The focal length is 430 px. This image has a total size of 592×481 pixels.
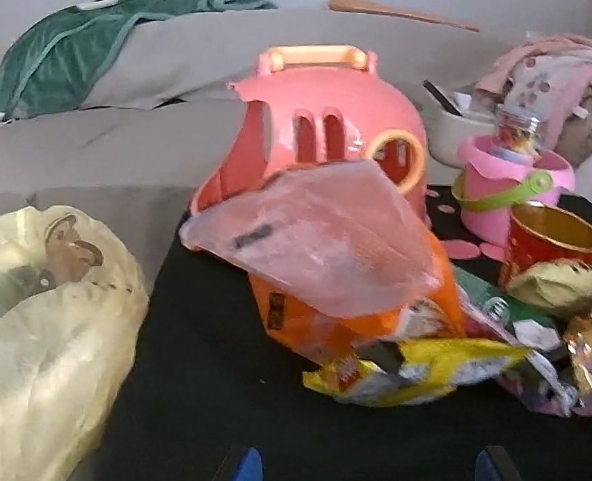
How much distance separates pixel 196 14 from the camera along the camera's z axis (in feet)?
3.900

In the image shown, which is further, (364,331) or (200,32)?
(200,32)

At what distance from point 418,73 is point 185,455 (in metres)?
1.139

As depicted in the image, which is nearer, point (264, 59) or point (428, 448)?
point (428, 448)

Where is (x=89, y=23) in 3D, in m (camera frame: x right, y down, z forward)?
(-0.748, -0.804, 1.256)

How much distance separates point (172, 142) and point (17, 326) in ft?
2.469

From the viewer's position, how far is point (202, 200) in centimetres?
40.1

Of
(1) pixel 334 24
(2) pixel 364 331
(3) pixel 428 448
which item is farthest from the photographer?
(1) pixel 334 24

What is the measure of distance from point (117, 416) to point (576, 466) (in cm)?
26.9

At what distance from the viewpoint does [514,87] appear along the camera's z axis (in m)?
0.722

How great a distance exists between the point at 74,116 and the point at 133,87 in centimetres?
20.6

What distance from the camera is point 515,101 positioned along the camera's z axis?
27.79 inches

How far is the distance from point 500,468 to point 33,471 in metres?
0.257

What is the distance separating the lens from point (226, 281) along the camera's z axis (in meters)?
0.338

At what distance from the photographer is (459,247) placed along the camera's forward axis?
1.244 ft

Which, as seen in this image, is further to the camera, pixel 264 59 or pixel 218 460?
pixel 264 59

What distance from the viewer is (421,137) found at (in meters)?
0.337

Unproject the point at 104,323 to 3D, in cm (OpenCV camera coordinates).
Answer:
(-12.8, 4.8, 26.0)

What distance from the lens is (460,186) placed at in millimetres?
407

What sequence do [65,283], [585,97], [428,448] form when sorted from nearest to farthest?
[428,448], [65,283], [585,97]

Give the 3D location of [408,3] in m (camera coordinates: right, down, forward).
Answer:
(0.314, -0.787, 1.198)

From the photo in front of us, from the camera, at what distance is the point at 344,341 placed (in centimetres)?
21.6
